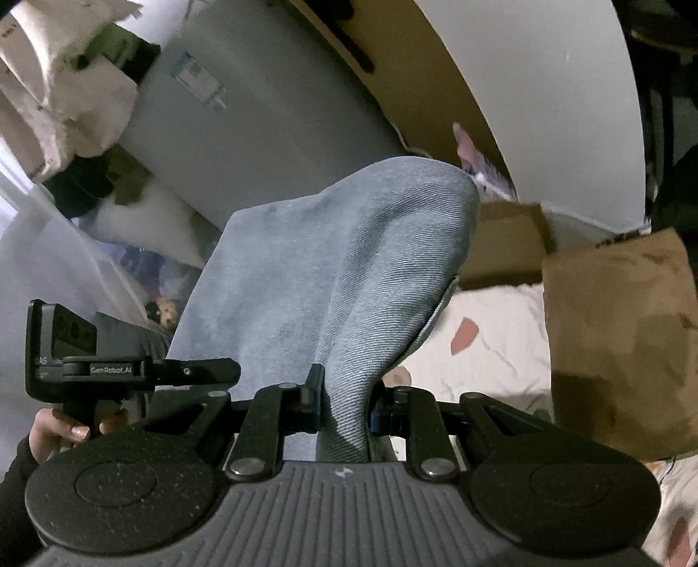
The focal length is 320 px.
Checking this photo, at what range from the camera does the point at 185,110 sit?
19.70 inches

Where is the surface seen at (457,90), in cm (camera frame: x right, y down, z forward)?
(23.0, -44.6, 56.5)

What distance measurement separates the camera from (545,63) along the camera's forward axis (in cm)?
24.2

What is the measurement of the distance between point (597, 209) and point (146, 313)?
1162 millimetres

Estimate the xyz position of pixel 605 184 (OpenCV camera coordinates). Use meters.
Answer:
(0.370, -0.166, 0.341)

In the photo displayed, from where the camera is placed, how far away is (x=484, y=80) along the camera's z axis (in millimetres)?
296

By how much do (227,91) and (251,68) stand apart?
0.061 metres

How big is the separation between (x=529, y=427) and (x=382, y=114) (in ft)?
2.609

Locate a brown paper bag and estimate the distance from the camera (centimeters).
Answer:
(620, 349), 31.6 centimeters

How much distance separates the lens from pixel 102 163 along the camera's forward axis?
1.920 feet

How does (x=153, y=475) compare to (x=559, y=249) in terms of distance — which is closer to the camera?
(x=153, y=475)

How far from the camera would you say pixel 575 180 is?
36.2 centimetres

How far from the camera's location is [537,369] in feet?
1.577

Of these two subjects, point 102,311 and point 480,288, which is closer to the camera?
point 480,288

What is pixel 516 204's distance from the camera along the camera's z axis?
1.438ft

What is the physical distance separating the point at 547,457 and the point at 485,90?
39.7 centimetres

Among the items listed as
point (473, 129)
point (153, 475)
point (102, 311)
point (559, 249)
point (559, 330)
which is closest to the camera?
point (153, 475)

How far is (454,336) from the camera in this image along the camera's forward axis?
2.046ft
